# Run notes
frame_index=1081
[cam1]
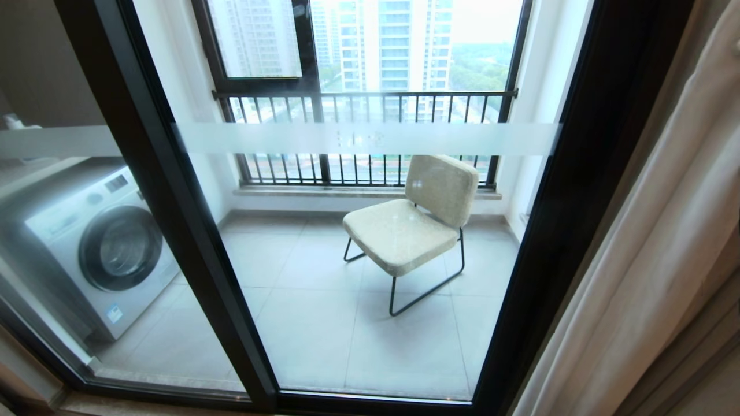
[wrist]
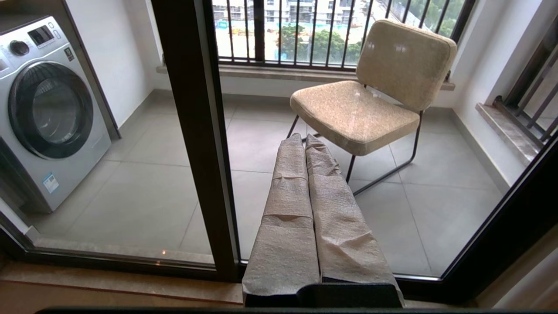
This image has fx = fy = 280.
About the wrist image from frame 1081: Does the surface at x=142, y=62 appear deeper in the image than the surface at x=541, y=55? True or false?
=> True
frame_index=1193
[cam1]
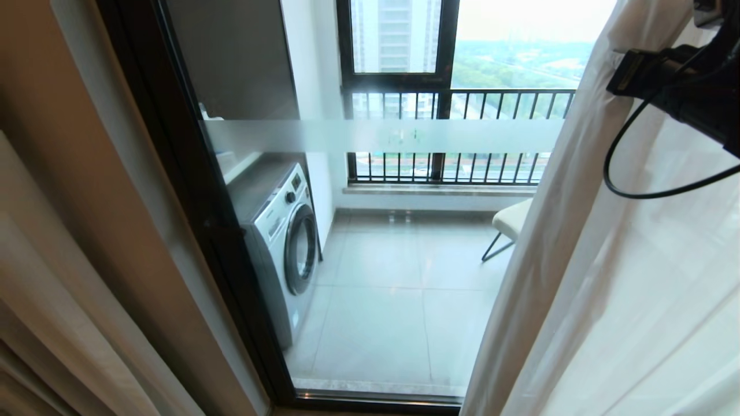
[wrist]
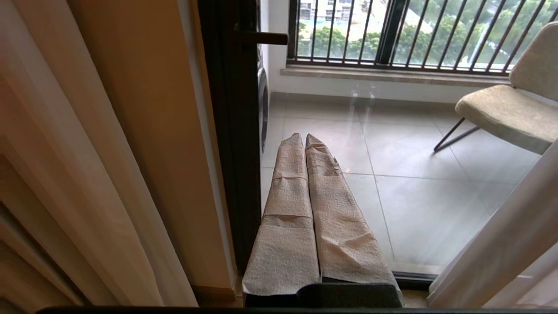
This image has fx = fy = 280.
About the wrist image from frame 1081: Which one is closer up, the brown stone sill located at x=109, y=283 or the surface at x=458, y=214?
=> The brown stone sill located at x=109, y=283
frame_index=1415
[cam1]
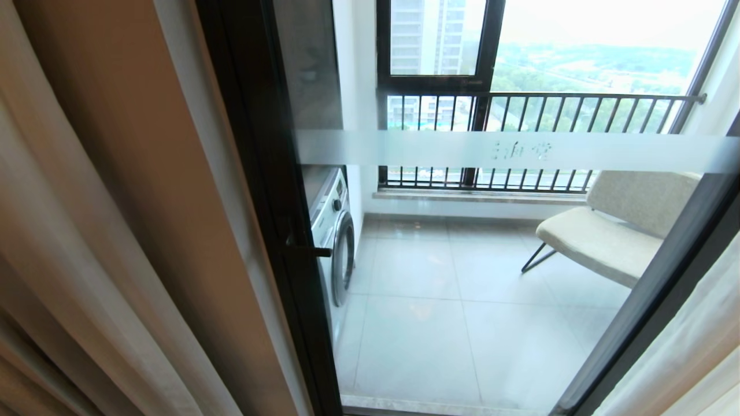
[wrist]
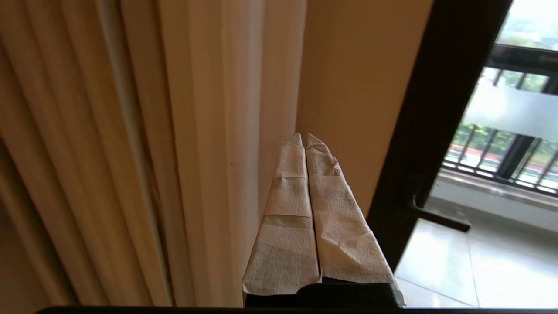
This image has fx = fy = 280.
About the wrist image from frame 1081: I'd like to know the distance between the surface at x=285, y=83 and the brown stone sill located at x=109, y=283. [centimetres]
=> 150 centimeters
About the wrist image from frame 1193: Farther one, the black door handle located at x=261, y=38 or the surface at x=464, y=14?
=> The surface at x=464, y=14
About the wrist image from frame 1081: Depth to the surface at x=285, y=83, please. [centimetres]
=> 196 centimeters
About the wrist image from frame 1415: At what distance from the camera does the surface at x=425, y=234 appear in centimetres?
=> 180 centimeters
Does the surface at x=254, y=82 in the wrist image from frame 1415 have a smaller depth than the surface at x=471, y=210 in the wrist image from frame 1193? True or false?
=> True
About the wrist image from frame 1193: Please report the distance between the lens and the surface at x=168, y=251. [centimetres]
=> 79 centimeters
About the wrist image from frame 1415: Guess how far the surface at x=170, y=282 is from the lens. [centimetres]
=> 66 centimeters
